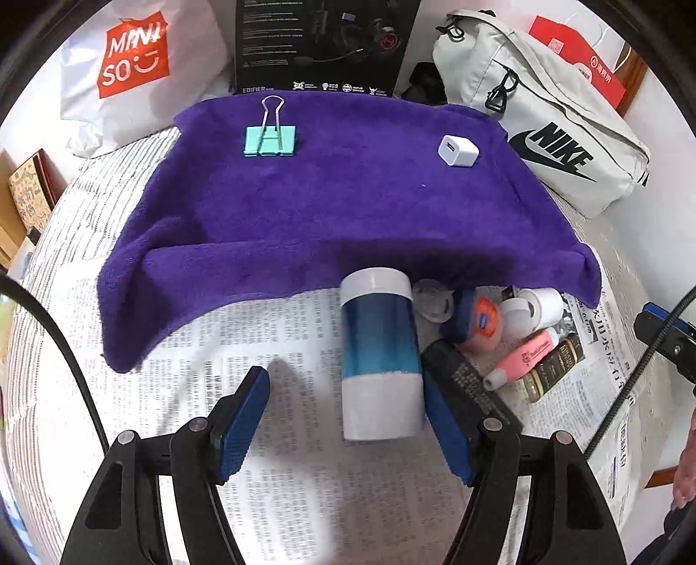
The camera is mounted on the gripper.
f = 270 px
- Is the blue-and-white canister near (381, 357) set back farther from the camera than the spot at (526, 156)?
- Nope
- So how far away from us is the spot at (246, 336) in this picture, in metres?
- 0.132 metres
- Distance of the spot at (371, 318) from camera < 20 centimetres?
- Yep
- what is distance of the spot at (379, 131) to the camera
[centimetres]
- 23.2 centimetres
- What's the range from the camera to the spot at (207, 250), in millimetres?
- 109 millimetres
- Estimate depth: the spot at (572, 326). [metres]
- 0.167 metres
